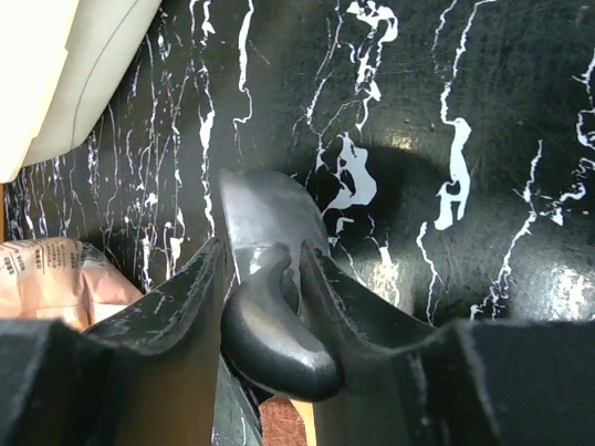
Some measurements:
What's the distance from the claw tips to the grey scoop located at (x=264, y=217)? Report lengths in mm. Leave out the unit.
26
